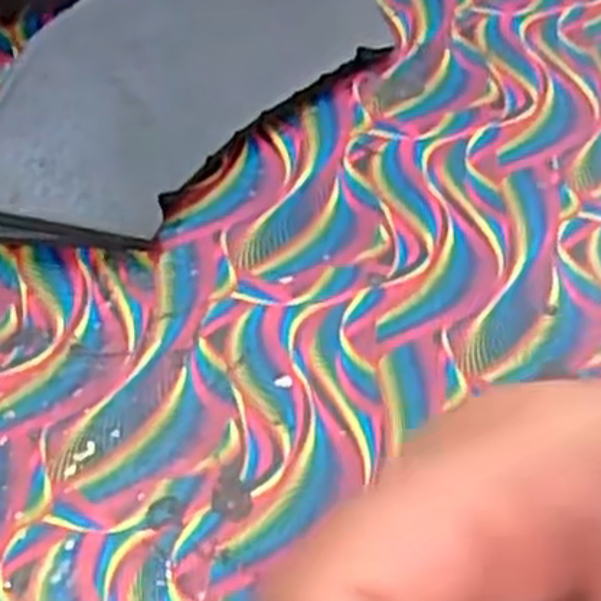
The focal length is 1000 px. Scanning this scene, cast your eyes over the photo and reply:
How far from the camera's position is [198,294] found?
1.079ft

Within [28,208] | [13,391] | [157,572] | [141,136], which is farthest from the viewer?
[141,136]

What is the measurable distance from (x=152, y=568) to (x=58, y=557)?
2.5 cm

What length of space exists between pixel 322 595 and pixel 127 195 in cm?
23.2

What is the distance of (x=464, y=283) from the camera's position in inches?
13.60

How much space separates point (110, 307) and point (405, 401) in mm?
97

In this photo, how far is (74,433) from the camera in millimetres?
284

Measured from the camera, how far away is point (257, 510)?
27.5 centimetres

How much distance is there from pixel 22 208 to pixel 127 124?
57mm

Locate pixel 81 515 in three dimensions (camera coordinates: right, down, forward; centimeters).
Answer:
(-6.0, 5.9, 26.6)

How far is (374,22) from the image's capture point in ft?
1.42

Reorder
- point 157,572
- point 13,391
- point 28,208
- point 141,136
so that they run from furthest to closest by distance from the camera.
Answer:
point 141,136, point 28,208, point 13,391, point 157,572

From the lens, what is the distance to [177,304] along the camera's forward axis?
32.5 centimetres

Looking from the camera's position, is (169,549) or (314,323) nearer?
(169,549)

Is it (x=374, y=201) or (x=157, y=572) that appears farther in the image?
(x=374, y=201)

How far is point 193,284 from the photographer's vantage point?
0.33 m

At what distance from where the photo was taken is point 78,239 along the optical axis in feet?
1.08

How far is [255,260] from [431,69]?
0.439ft

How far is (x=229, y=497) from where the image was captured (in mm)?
277

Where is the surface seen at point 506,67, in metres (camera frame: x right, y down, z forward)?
(0.082, -0.094, 0.432)

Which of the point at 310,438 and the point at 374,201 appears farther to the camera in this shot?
the point at 374,201

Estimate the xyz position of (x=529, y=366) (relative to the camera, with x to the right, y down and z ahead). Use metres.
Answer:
(0.071, 0.021, 0.326)

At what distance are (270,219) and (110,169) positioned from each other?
0.06 metres
